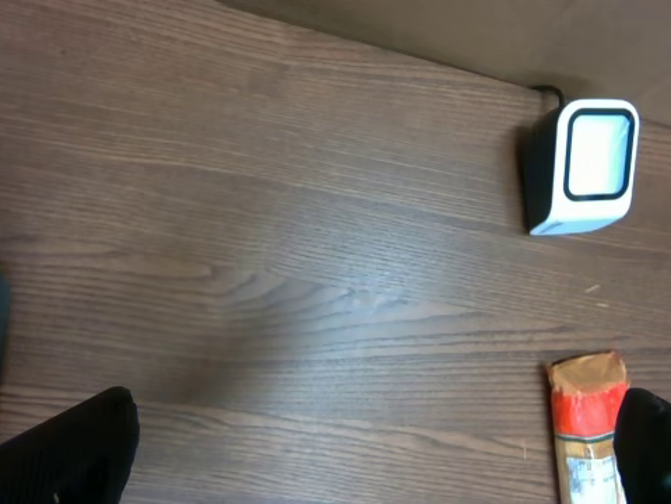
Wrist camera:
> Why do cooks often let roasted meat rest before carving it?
Resting helps the meat keep more of its juices when it is cut.
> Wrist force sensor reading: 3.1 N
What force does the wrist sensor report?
3.1 N
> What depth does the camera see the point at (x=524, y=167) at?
47.4 cm
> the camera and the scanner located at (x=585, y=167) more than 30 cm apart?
Yes
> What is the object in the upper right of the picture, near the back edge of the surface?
a white and black box-shaped device
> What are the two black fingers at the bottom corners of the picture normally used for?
gripping and picking up objects
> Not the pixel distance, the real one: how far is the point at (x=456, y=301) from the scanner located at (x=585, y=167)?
17.7 cm
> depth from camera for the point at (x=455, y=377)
44.2 cm
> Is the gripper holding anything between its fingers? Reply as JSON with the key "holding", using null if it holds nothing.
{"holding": null}
